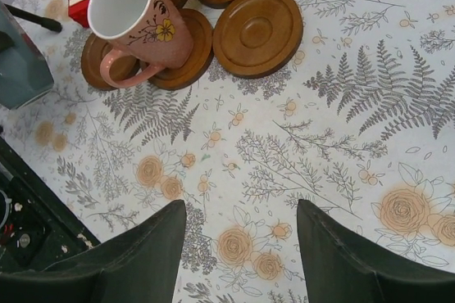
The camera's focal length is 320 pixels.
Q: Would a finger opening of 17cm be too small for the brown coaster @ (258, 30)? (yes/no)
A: no
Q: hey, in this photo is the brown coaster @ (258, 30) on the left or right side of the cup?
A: right
